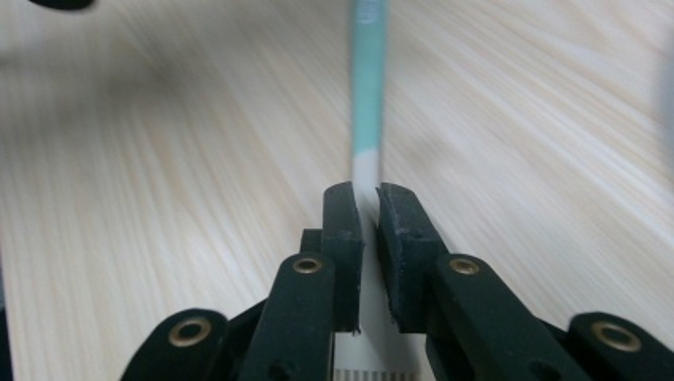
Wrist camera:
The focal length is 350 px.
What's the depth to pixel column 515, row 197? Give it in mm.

Approximately 113 mm.

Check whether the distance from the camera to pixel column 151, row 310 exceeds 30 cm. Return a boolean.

False

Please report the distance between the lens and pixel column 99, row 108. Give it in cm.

That's 15.5 cm.

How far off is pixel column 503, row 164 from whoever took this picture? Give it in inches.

About 4.7 in.

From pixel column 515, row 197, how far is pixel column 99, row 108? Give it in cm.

Just about 17.6 cm.

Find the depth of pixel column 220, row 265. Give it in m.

0.116 m, roughly.

